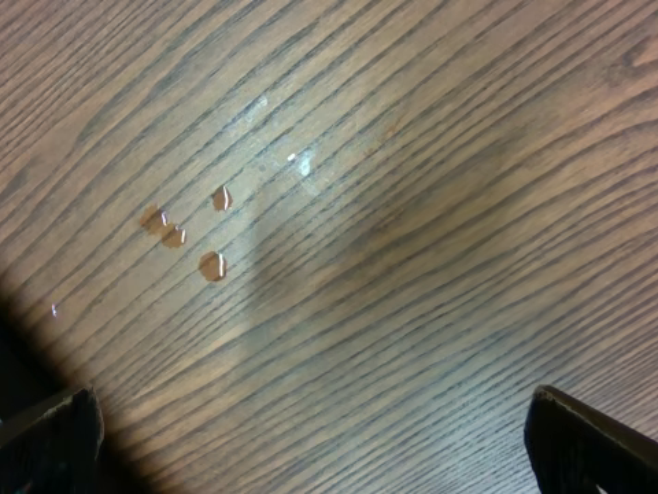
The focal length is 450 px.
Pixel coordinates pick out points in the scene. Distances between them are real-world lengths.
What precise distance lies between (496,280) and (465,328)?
26 mm

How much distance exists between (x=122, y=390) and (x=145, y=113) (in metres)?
0.13

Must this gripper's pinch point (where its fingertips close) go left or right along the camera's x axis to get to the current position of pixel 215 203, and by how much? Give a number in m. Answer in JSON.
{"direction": "left", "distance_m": 0.047}

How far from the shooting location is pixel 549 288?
0.20 m

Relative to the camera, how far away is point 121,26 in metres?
0.19

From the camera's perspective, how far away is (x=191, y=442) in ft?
0.71

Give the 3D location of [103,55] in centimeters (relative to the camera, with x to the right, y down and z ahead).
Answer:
(-10.0, -8.5, 19.1)

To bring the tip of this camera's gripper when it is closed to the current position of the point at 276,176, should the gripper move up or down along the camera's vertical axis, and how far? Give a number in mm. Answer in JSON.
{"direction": "up", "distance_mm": 66}

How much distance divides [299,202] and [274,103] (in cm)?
4.4

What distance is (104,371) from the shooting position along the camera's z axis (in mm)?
214

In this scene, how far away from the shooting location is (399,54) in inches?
7.35

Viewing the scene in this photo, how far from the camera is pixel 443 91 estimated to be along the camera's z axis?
18.8 cm

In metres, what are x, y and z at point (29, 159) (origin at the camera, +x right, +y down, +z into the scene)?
(-0.139, -0.040, 0.200)

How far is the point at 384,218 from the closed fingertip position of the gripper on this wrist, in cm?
11.6

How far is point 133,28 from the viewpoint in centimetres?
18.9

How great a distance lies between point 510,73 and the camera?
0.19m

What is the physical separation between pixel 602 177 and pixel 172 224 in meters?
0.19

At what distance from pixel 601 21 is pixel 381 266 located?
0.13 meters

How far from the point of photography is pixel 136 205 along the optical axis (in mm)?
201

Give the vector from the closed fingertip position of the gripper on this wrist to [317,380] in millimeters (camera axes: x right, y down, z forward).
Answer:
(-2, 29, 115)

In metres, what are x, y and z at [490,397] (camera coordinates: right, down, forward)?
(0.074, 0.069, 0.208)

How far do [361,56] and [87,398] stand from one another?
0.16 m
